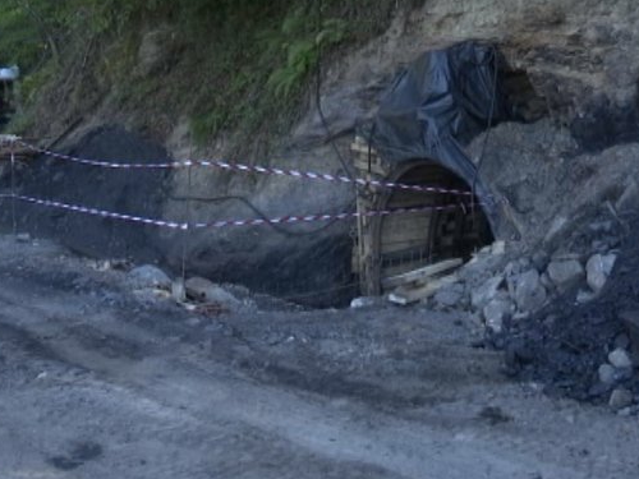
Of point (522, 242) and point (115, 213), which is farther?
point (115, 213)

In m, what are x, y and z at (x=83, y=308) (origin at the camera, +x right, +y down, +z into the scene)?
(-2.33, 0.68, 10.87)

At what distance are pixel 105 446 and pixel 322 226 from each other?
8.17 m

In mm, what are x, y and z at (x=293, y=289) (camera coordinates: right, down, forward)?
(-355, 677, 14857)

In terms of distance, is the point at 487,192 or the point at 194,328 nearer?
the point at 194,328

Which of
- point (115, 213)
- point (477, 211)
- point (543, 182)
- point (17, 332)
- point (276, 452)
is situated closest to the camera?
point (276, 452)

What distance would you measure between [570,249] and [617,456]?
339 centimetres

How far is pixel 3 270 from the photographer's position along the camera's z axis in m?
13.1

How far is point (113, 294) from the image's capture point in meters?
11.4

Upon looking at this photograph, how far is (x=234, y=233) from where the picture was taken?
1563cm

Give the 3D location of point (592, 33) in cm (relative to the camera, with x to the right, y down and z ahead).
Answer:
(302, -228, 1204)

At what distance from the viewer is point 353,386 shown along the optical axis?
26.8 ft

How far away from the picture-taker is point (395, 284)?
43.9ft

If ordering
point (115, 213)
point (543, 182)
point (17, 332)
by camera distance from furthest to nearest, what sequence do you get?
point (115, 213)
point (543, 182)
point (17, 332)

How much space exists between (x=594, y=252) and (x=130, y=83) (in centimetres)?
1247

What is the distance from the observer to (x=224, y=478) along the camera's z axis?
630 cm

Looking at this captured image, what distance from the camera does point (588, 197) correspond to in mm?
10453

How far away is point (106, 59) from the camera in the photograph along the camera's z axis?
20989mm

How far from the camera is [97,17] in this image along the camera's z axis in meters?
19.8

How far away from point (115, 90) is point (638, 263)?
13.8 m

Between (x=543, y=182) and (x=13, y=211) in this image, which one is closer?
(x=543, y=182)

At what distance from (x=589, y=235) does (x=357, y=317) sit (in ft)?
7.76

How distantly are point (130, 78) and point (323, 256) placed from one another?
7031 mm
